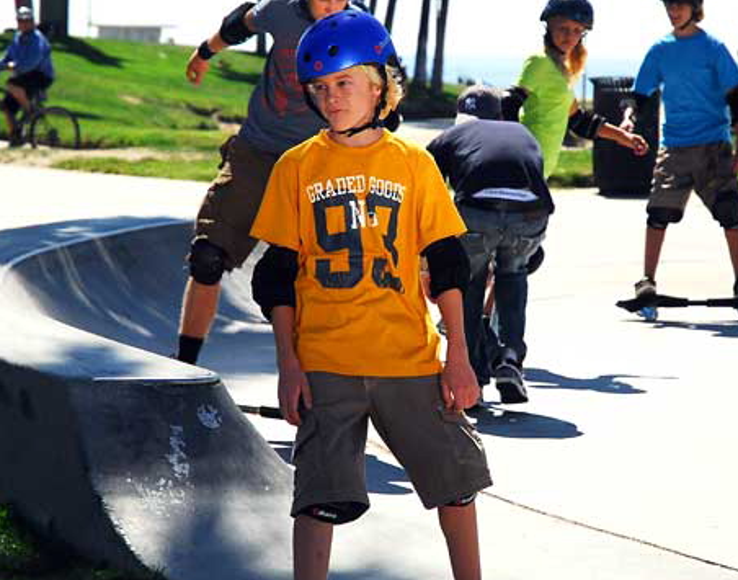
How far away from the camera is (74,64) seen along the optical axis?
43207 mm

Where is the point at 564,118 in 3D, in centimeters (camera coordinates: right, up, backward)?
(101, 88, -954)

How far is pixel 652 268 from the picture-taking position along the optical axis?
11370 mm

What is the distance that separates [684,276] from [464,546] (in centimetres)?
865

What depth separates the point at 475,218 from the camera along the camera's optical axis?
814 centimetres

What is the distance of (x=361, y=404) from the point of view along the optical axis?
178 inches

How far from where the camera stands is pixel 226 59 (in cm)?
5661

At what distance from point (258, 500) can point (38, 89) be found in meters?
19.6

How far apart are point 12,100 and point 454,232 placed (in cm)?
2106

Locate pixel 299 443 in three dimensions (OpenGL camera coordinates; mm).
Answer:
(-172, -379, -4561)

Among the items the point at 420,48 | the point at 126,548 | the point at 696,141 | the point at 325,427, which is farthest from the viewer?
the point at 420,48

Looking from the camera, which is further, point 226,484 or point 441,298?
point 226,484

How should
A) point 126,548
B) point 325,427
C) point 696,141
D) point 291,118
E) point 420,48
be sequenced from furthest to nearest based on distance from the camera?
point 420,48
point 696,141
point 291,118
point 126,548
point 325,427

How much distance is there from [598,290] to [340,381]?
806cm

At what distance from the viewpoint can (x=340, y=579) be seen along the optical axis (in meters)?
5.57

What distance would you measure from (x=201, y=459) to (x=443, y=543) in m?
0.84

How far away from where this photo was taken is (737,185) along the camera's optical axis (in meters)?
11.4

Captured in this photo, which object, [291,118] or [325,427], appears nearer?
[325,427]

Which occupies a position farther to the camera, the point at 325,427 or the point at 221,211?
the point at 221,211

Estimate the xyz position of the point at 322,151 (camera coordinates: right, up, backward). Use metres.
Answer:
(-0.12, 0.34, -4.59)

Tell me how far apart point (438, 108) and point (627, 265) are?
119ft

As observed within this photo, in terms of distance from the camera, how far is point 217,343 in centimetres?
1037

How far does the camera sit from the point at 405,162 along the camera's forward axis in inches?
180
